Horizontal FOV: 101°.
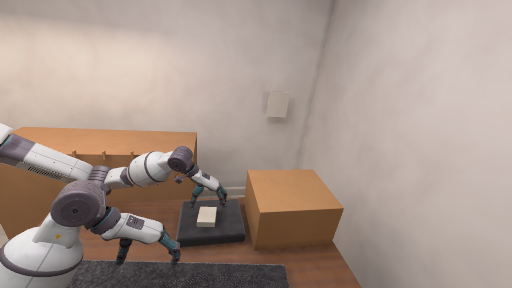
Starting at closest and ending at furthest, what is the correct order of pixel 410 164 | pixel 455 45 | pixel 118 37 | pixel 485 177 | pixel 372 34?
1. pixel 485 177
2. pixel 455 45
3. pixel 410 164
4. pixel 372 34
5. pixel 118 37

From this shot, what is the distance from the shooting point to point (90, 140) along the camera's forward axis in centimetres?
144.0

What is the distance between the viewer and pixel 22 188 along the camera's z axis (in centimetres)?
129.1

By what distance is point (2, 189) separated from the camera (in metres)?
1.27

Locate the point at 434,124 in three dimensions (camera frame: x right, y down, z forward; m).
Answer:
(0.857, -0.094, 1.013)

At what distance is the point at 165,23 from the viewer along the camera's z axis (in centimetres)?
168.8

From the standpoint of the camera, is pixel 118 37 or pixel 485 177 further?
pixel 118 37

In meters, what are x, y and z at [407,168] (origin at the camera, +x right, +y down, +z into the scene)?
(0.822, 0.133, 1.144)

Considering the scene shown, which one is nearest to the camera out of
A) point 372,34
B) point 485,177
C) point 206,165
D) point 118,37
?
point 485,177

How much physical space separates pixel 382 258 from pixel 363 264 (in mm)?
202

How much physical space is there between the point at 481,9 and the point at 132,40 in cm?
209.7

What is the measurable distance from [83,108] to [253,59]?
1551mm

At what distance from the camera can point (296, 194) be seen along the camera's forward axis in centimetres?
97.1

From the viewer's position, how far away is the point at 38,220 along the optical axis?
140.1cm

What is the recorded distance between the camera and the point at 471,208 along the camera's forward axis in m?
0.86

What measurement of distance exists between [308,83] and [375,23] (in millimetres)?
806

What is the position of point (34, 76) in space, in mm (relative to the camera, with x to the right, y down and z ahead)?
(-1753, -534, 1670)

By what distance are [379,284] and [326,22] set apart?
2.07 metres

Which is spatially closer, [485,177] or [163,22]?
[485,177]

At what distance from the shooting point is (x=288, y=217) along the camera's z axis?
2.887 feet

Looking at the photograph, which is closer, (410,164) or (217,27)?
(410,164)

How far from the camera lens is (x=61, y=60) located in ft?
5.45

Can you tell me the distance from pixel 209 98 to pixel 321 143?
115.0cm
